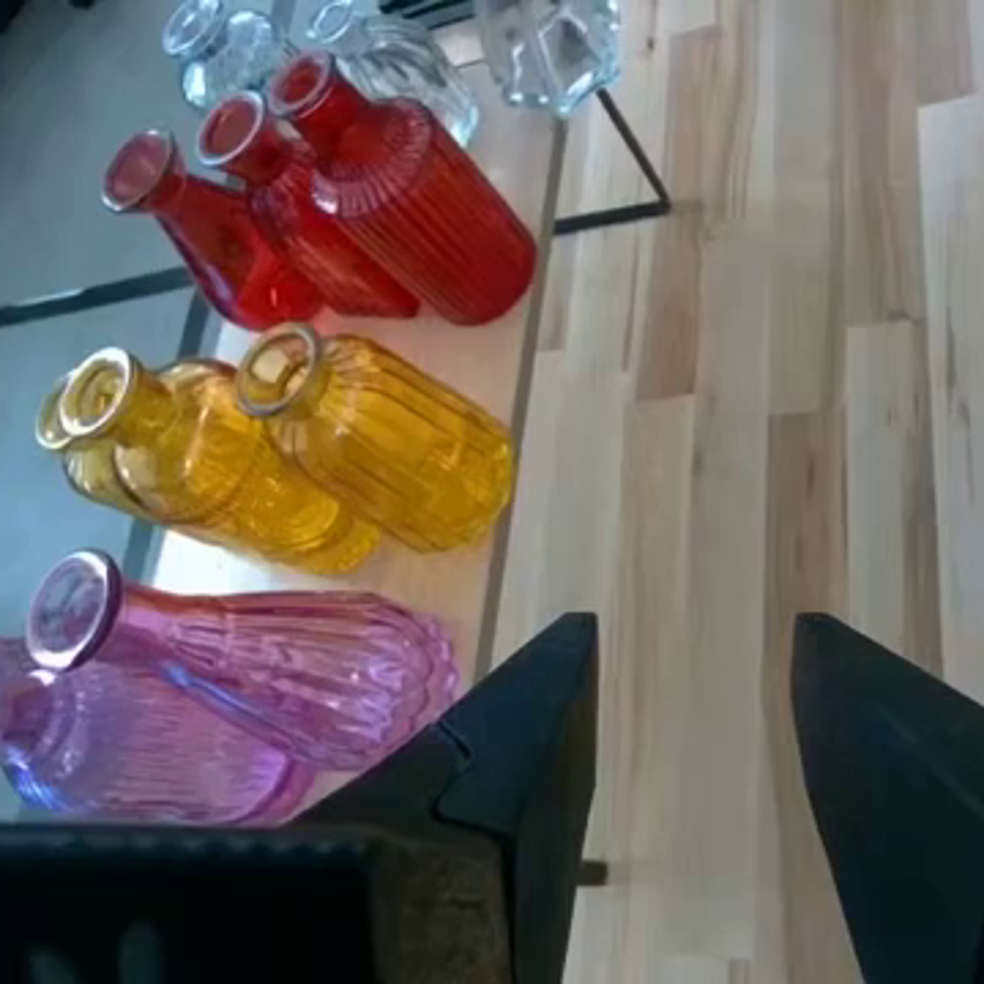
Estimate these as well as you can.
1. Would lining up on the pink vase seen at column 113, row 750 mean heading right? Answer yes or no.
no
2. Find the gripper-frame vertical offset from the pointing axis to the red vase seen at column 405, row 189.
up: 2.0 inches
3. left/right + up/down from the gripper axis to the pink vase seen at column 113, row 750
left: 7.1 inches and down: 4.8 inches
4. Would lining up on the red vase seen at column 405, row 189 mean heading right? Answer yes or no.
no
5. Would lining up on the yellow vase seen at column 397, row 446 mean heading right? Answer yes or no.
no
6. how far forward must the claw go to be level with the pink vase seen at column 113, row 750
about 5.8 inches
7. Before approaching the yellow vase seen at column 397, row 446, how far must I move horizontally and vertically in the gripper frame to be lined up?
left: 3.6 inches and down: 1.4 inches
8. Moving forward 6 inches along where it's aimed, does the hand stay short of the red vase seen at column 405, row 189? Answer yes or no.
yes
